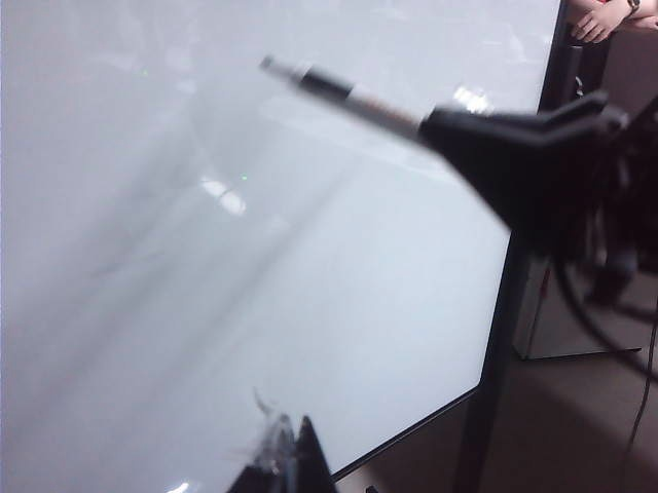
Question: closest to cam between pixel (350, 462) and pixel (635, 458)?
Answer: pixel (350, 462)

Question: Along the viewing direction, how far away is pixel (374, 444)?
Answer: Roughly 24.1in.

Question: Of the two, pixel (41, 263) and pixel (574, 442), which is closest to the camera?
Answer: That would be pixel (41, 263).

Question: How far is pixel (574, 442) located from pixel (41, 263)?
Answer: Approximately 64.3in.

